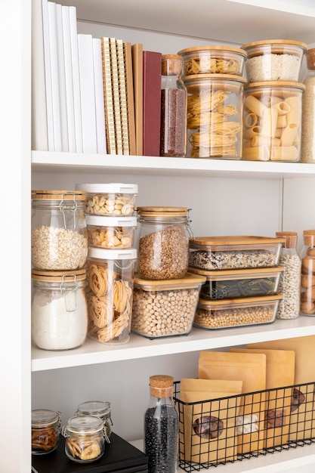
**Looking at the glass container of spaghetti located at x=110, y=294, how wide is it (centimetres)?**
8.9 cm

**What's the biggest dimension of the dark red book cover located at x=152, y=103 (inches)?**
8.1 in

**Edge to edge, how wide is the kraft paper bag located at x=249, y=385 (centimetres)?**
14.8 cm

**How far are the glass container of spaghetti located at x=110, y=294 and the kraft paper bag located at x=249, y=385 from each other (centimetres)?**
44.6 cm

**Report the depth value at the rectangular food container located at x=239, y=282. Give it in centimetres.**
200.6 cm

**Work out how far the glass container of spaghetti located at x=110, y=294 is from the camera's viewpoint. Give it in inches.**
71.8 in

